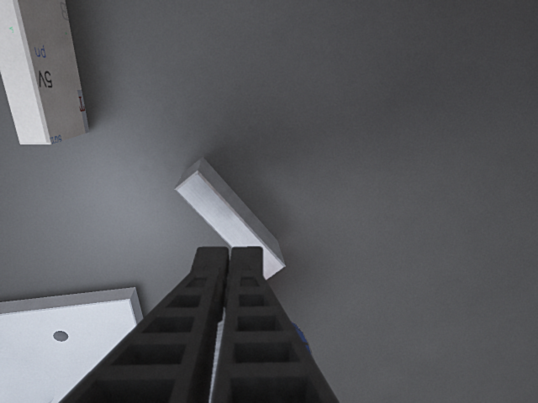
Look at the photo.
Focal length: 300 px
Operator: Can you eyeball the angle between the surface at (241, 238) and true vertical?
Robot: 90 degrees
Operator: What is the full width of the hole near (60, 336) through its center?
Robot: 0.6 cm
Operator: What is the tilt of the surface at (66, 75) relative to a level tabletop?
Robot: 90 degrees
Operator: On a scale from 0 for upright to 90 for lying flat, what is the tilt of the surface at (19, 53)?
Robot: 90 degrees
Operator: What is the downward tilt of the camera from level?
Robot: 68 degrees
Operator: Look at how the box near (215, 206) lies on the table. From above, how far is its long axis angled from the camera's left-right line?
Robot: 52 degrees
